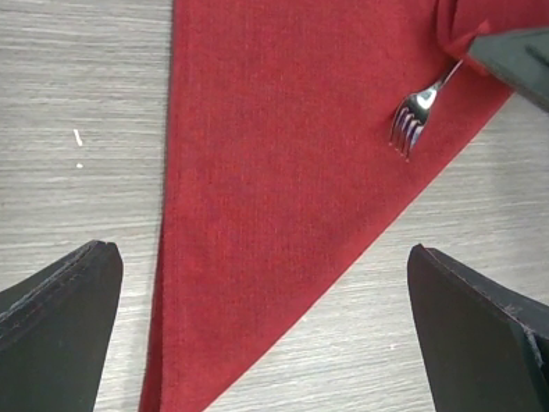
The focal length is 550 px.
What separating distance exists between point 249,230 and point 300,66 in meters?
0.122

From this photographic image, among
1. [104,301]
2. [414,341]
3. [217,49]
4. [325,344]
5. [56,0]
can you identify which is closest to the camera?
[104,301]

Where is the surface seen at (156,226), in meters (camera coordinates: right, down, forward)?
(-0.077, 0.013, 0.358)

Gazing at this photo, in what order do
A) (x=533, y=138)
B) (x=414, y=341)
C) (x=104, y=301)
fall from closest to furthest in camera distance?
(x=104, y=301) → (x=414, y=341) → (x=533, y=138)

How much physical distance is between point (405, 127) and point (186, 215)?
17.8 centimetres

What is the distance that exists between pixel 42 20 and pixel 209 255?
7.13 inches

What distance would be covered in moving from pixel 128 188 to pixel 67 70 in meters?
0.082

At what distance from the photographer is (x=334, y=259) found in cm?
39.8

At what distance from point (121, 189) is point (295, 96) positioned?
0.137 meters

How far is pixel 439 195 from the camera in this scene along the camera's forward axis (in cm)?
43.5

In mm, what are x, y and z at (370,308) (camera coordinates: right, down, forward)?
(73, 77, 417)

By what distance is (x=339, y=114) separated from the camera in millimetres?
399

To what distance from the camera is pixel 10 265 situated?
1.076 ft

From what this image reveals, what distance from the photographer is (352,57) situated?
1.317 feet

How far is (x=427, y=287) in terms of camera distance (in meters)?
0.131

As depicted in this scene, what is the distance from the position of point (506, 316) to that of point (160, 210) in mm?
291

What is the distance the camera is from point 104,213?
13.64 inches

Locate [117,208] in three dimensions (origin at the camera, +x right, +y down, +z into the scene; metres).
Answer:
(-0.100, 0.001, 0.349)

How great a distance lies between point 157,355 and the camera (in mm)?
359

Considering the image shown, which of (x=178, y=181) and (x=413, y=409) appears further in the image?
(x=413, y=409)

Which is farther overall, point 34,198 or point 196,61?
point 196,61

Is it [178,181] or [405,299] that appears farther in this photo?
[405,299]

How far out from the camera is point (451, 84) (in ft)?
1.407
